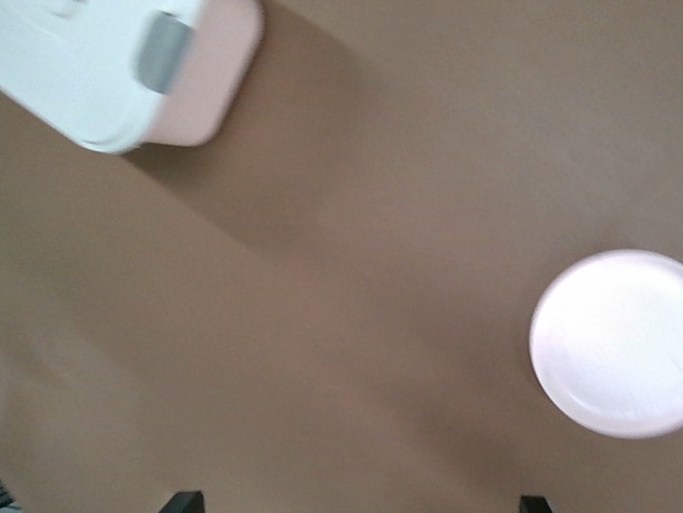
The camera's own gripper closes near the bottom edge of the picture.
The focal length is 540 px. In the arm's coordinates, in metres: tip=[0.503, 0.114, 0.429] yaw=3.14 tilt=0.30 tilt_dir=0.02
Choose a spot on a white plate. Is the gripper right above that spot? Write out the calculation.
White plate: at (631, 335)
Spot straight below the gripper: (507, 320)
Offset right in the image ≈ 0.124 m
Offset up in the image ≈ -0.012 m
Image right, in the arm's axes = (cos(yaw), sin(yaw)) = (cos(3.14), sin(3.14)) = (-1.000, 0.002)
Image up, in the arm's axes = (-sin(yaw), cos(yaw)) = (-0.002, -1.000)
Move = offset right × image right + offset up × image up = 0.124 × (-1.000, 0.002) + (-0.012) × (-0.002, -1.000) = (-0.124, 0.012) m
Target = tip + move = (0.503, 0.114) + (-0.124, 0.012) = (0.379, 0.126) m
Length of the move = √((-0.124)² + 0.012²) = 0.125 m
Lined up (within 0.02 m)? 0.125 ≥ 0.02, so no
